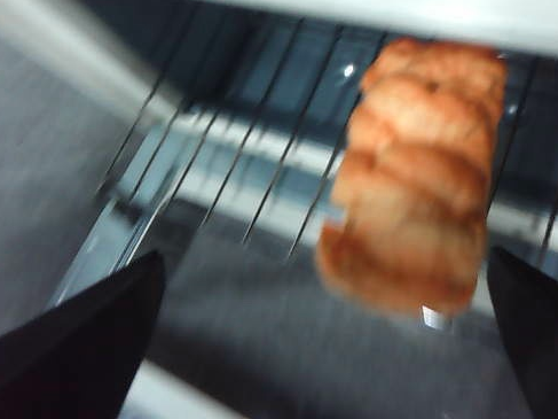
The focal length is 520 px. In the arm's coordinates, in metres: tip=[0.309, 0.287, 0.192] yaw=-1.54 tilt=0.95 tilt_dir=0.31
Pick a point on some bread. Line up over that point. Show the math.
Bread: pixel (411, 184)
Spot straight below the gripper: (379, 307)
Offset right in the image ≈ 0.015 m
Offset up in the image ≈ 0.035 m
Image right, in the arm's axes = (cos(yaw), sin(yaw)) = (cos(-1.54), sin(-1.54)) = (0.031, -1.000)
Image up, in the arm's axes = (-sin(yaw), cos(yaw)) = (1.000, 0.031)
Move = offset right × image right + offset up × image up = 0.015 × (0.031, -1.000) + 0.035 × (1.000, 0.031) = (0.035, -0.014) m
Goal = tip + move = (0.309, 0.287) + (0.035, -0.014) = (0.344, 0.273) m
Distance to move = √(0.035² + (-0.014)²) = 0.038 m
Lined up already (within 0.02 m)? 0.038 ≥ 0.02, so no
